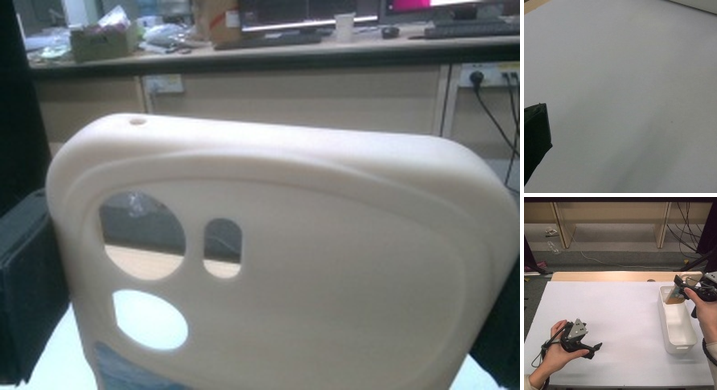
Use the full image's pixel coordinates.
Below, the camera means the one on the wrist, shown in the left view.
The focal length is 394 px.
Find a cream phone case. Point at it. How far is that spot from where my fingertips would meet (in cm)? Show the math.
Where the fingertips would meet: pixel (236, 196), depth ≈ 11.2 cm
Cream phone case: pixel (329, 255), depth ≈ 7.0 cm
Ahead = object depth - fingertip depth = 7.0 - 11.2 = -4.2 cm
Right of the fingertips ≈ 1.3 cm
Down from the fingertips ≈ 0.8 cm
Straight-line distance = √(ahead² + right² + down²) = √((-4.2)² + 1.3² + 0.8²) = 4.5 cm
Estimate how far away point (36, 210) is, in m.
0.083
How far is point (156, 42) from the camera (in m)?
1.830
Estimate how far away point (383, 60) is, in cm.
136.4
